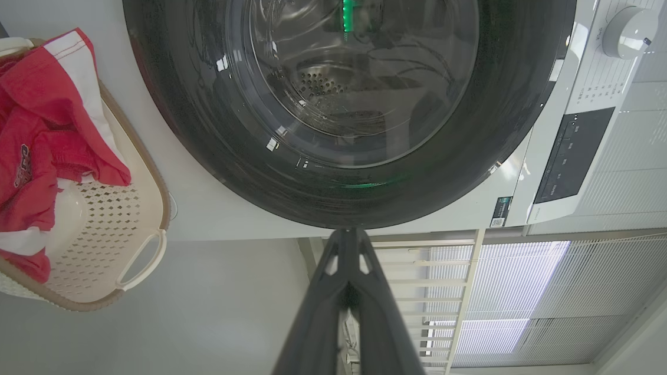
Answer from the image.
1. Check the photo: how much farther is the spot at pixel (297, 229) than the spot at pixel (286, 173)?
approximately 4.1 inches
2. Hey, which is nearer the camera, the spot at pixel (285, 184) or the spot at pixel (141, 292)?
the spot at pixel (285, 184)
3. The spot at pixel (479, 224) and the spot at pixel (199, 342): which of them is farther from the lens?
the spot at pixel (199, 342)
